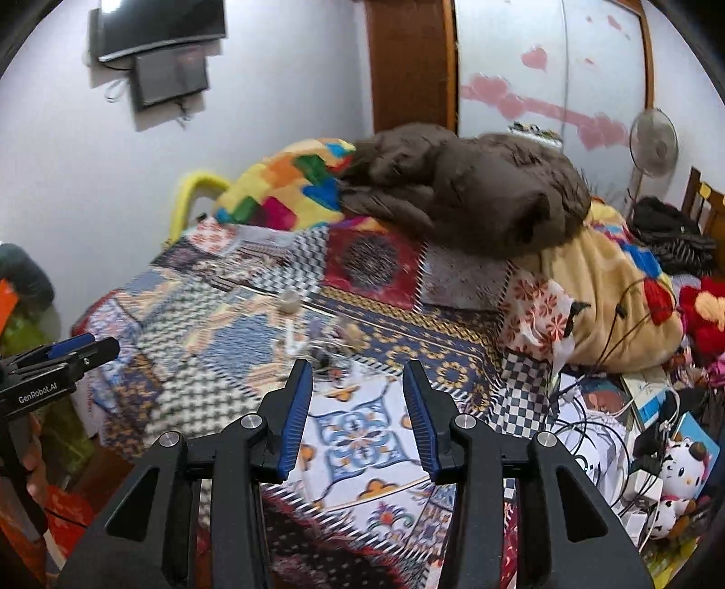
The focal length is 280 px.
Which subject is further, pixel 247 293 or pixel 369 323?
pixel 247 293

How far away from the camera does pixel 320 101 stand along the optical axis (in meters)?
1.808

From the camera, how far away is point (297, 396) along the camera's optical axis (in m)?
0.094

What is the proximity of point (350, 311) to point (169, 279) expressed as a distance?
448mm

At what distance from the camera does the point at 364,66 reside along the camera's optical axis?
203.3 cm

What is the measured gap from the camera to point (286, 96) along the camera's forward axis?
1496 millimetres

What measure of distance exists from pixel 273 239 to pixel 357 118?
234.8cm

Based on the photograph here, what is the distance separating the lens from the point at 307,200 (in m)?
0.716

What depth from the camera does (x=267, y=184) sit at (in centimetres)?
75.2

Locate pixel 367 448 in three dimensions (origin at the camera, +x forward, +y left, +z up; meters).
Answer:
(0.280, -0.015, -0.165)

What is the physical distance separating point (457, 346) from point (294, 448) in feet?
1.106

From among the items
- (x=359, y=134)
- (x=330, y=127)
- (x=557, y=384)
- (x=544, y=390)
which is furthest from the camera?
(x=359, y=134)

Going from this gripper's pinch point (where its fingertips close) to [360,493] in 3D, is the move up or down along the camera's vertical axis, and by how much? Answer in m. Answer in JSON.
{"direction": "down", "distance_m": 0.165}

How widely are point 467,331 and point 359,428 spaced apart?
21.2 cm

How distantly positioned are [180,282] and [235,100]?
4.311ft

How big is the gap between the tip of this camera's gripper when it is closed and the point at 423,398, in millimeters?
45

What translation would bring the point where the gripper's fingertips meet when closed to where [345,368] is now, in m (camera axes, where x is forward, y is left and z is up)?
(0.235, 0.012, -0.055)

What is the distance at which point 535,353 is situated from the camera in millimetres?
342

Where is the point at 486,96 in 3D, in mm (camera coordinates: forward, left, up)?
(1365, -903, 1381)

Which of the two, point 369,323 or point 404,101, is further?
point 404,101

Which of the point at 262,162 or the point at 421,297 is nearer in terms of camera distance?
the point at 421,297

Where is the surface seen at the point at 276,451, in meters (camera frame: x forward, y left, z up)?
(0.069, 0.022, -0.043)

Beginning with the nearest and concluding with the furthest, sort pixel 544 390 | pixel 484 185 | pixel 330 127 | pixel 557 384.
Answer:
pixel 484 185, pixel 544 390, pixel 557 384, pixel 330 127

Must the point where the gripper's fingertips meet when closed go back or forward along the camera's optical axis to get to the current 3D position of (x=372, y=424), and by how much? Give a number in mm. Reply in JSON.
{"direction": "forward", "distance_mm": 172}

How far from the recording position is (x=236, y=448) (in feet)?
0.210

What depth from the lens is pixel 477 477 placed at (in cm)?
5.3

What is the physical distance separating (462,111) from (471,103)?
0.301 ft
